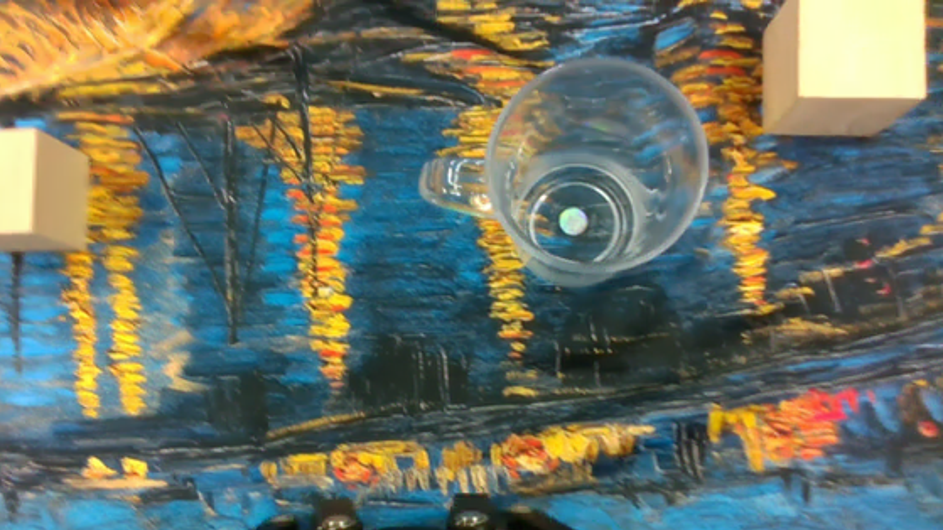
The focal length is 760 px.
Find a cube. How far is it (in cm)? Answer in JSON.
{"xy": [14, 186], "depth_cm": 43.9}
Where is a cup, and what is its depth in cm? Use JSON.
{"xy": [594, 166], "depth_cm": 44.4}
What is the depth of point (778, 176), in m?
0.436
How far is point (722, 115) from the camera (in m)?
0.432
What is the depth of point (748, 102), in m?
0.439
